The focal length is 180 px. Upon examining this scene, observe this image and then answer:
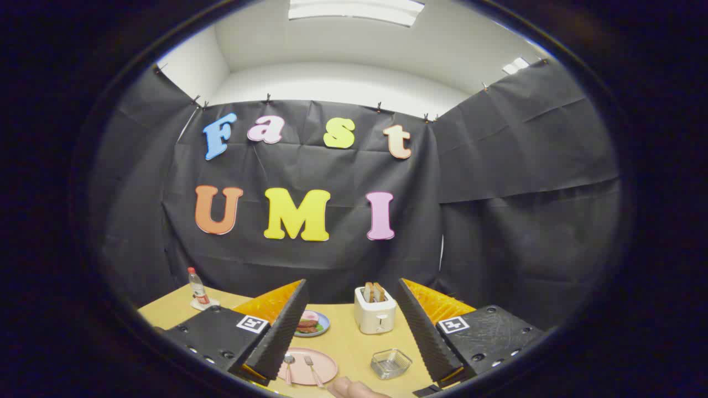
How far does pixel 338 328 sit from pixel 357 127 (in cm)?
121.2

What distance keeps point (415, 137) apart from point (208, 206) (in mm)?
1370

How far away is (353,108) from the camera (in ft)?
3.310

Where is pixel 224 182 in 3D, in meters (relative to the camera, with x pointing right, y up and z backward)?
(-0.729, 0.132, -0.760)

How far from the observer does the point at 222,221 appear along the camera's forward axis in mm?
728

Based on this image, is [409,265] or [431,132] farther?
[431,132]

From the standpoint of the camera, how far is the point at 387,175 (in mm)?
1031

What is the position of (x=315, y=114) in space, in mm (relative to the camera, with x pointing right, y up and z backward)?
(-267, 635, -944)

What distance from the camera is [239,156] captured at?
0.801 meters

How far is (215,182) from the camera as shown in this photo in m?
0.740

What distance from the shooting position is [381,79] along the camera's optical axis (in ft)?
3.516

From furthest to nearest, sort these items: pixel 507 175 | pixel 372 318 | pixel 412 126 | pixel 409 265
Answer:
1. pixel 412 126
2. pixel 409 265
3. pixel 507 175
4. pixel 372 318

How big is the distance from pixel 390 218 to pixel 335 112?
82.3cm

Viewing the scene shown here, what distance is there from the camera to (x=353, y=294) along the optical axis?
2.807 feet

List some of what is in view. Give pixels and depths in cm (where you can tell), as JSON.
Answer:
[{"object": "wire cutlery holder", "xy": [391, 363]}, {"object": "pink plate", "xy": [326, 365]}, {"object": "spoon", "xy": [289, 361]}, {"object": "white toaster", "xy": [375, 312], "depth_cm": 46.9}, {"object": "bottle", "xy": [197, 287]}]

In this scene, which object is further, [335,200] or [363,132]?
[363,132]

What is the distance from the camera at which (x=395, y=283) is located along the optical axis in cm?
93.8

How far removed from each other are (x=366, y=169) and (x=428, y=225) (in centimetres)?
52.9
